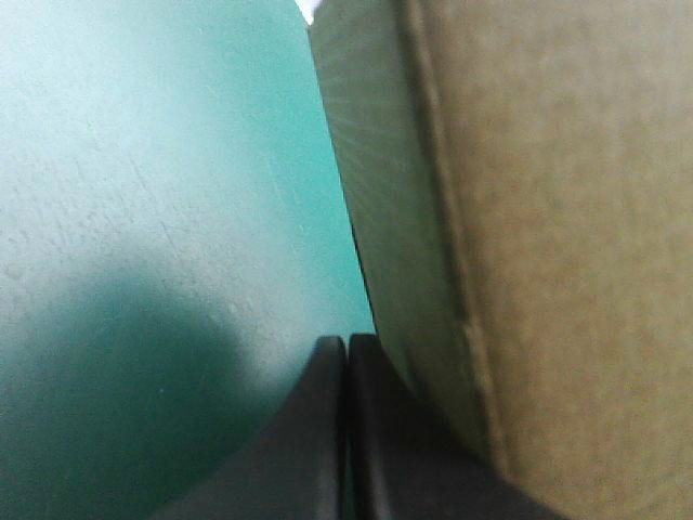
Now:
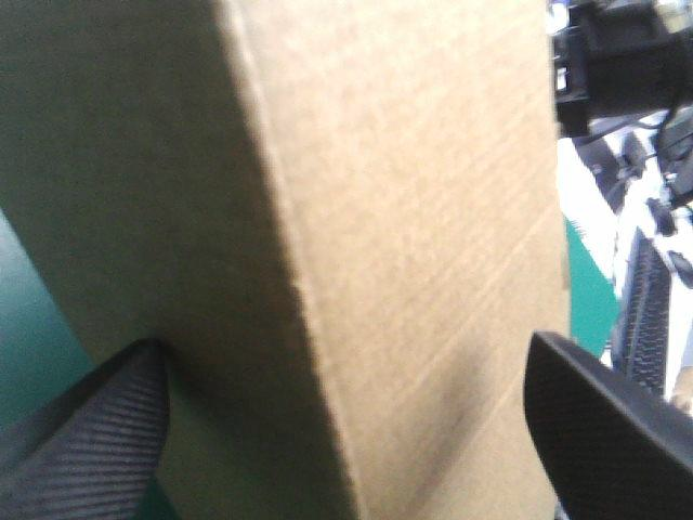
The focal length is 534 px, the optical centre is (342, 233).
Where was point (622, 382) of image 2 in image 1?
on the gripper
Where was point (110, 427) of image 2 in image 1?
on the gripper
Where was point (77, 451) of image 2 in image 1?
on the gripper
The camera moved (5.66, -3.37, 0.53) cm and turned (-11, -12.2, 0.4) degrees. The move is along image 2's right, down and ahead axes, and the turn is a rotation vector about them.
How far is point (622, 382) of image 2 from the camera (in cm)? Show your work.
Same point in image 1: it moves with the camera, so can't triangulate
Depth by eye ≈ 9.3 cm
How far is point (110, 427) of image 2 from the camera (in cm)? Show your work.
Same point in image 1: it moves with the camera, so can't triangulate
Depth by eye ≈ 9.4 cm
